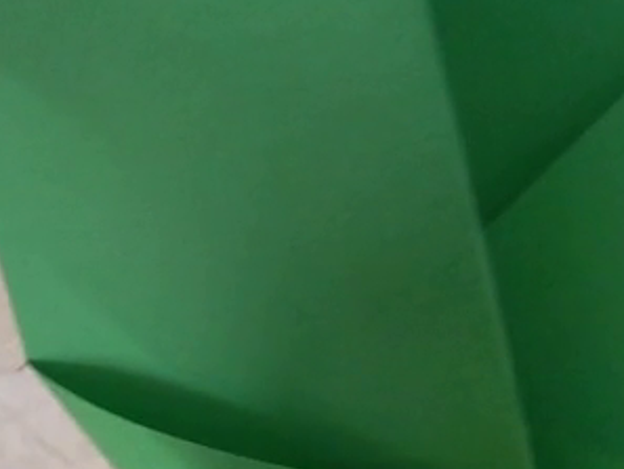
What's the distance from my viewpoint to point [435, 141]?
A) 102 mm
B) 56 mm
Answer: A)
Judge whether the paper located at [198, 102] lies more than 200 mm away from the camera.
A) No
B) Yes
Answer: A)
Is the distance from the camera to point [498, 316] smaller than the distance from the camera to point [158, 190]?
A) No
B) Yes
Answer: B)
From the camera, how far is point [104, 38]?
A) 81 mm
B) 187 mm
C) 53 mm
D) 123 mm
Answer: D)
